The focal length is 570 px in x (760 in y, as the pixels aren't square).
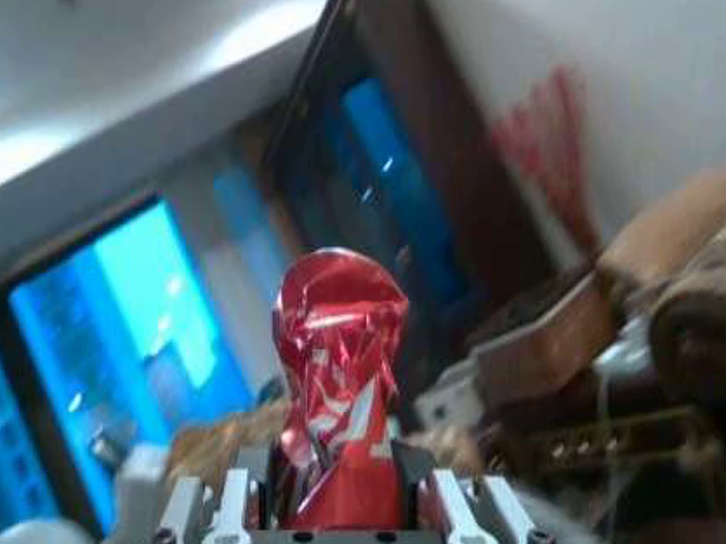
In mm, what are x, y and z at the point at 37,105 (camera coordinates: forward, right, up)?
(2470, -1519, 585)

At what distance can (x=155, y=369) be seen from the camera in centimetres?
325.7

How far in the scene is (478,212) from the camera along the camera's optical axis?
2.589 meters

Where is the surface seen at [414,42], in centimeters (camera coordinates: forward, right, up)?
(262.9, 22.5, 78.9)

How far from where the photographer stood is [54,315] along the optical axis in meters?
3.107

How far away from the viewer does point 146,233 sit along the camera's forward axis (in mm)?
3334

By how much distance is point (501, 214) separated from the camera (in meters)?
2.604

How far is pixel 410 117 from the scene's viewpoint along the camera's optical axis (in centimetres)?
257.1

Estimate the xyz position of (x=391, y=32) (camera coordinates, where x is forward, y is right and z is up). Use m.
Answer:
(2.591, 0.121, 0.816)

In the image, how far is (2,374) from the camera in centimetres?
293.1

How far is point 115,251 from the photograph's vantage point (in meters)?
3.268

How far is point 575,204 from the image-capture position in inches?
90.18

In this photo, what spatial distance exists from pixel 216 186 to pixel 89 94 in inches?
43.61
